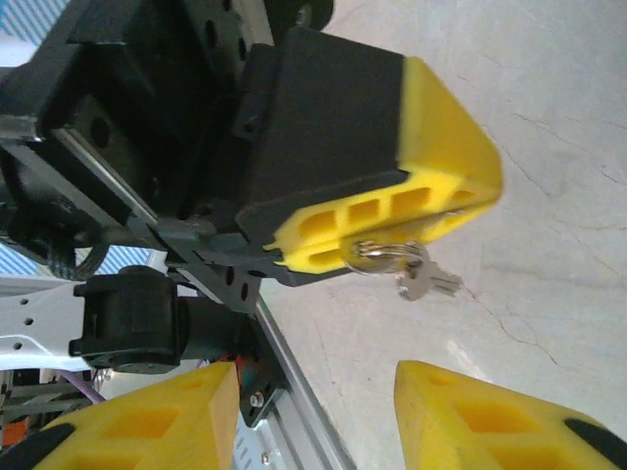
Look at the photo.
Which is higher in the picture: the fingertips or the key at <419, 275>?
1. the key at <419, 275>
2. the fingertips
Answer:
1
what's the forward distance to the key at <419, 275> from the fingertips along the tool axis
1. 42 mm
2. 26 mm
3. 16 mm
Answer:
2
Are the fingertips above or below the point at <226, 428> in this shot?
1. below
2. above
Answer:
2
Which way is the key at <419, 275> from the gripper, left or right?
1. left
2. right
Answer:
2
